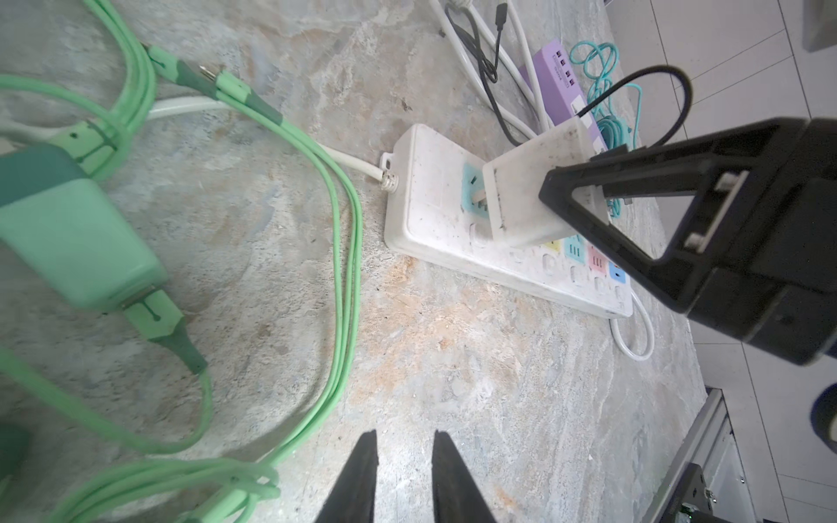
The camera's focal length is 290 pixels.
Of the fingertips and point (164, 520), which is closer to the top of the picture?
the fingertips
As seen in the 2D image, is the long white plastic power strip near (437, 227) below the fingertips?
no
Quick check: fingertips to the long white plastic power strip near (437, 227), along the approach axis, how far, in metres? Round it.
0.12 m
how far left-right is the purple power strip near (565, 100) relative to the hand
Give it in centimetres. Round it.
right: 18 cm
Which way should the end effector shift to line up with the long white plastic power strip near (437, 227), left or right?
right
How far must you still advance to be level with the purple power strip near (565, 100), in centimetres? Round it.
29 cm
